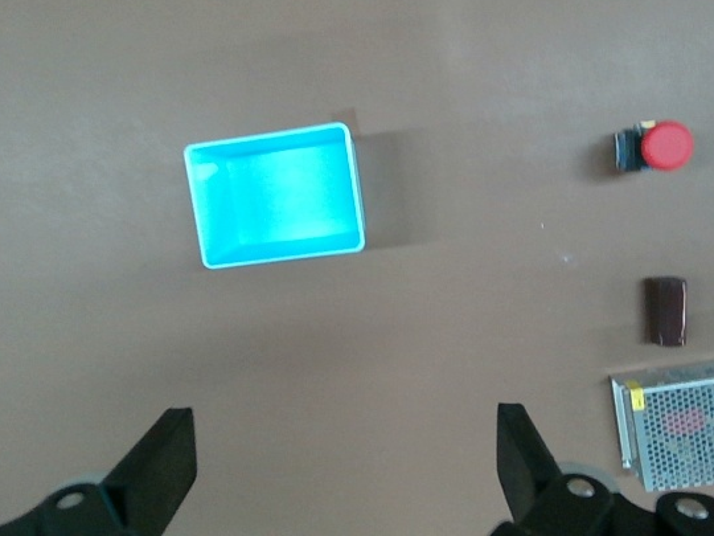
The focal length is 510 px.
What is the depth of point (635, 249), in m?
0.486
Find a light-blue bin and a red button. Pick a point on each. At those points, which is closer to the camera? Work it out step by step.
Light-blue bin: pixel (275, 195), depth ≈ 51.1 cm
Red button: pixel (669, 142), depth ≈ 40.2 cm
Comparison: 40.2 < 51.1
Answer: red button
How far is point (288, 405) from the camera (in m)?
0.533
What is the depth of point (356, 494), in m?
0.539
